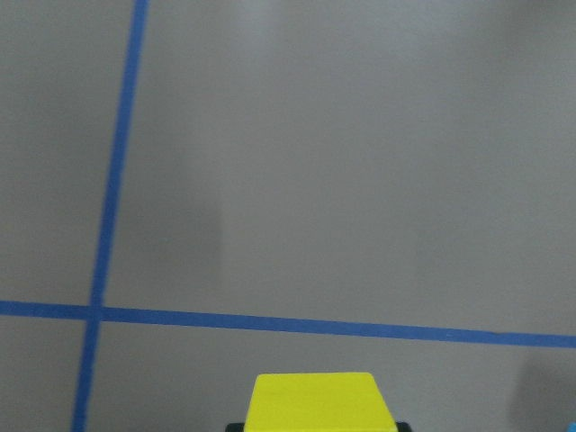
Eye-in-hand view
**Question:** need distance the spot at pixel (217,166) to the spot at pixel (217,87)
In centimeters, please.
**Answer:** 5.9 cm

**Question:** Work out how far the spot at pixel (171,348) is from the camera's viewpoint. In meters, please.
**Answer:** 0.299 m

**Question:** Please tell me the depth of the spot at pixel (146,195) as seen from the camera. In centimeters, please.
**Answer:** 30.1 cm

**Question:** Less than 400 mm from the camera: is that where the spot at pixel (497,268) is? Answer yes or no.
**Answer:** Yes

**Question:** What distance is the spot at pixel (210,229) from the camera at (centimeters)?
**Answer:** 30.6 cm

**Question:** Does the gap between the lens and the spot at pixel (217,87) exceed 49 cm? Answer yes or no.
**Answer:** No

